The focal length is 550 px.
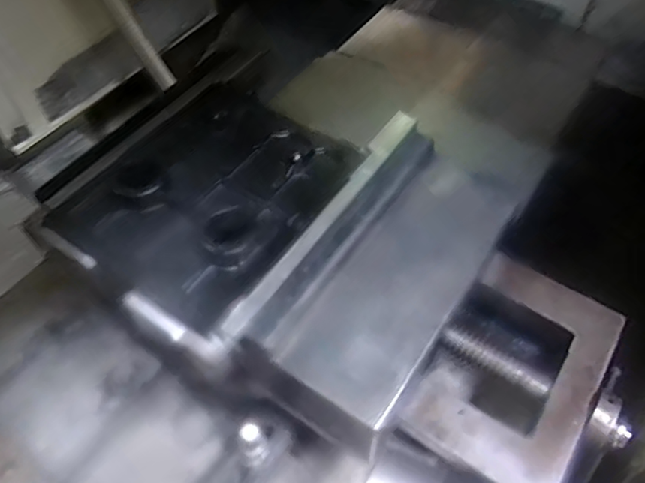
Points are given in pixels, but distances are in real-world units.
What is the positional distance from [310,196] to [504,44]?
2.980 feet

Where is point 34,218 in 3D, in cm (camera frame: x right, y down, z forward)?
(-27.8, -2.2, 52.9)

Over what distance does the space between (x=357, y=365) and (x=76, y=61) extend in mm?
1285

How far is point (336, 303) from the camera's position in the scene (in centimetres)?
49.5

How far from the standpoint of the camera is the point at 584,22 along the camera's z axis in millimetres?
1312

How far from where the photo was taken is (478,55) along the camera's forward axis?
132.4cm

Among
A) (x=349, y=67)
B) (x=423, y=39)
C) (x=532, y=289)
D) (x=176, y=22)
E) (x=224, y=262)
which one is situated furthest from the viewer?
(x=176, y=22)

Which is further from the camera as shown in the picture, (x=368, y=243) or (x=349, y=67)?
(x=349, y=67)

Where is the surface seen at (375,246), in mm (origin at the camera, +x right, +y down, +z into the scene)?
(50, 4, 527)

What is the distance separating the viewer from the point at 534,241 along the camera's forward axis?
146.0 cm

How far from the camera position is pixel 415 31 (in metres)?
1.40

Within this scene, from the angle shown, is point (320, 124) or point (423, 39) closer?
point (320, 124)

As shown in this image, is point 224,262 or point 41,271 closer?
point 224,262

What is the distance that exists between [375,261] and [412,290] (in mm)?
43

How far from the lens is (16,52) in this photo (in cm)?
126.2

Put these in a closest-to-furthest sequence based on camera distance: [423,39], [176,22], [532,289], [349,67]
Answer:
[532,289]
[349,67]
[423,39]
[176,22]

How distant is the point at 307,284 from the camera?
496mm

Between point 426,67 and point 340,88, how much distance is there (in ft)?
1.54

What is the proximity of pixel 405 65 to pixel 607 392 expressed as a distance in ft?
3.83

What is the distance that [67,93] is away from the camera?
1.44 metres

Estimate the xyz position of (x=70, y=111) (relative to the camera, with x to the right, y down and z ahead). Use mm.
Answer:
(-683, -355, 1476)

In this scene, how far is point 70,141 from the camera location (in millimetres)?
1557

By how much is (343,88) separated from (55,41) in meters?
0.76
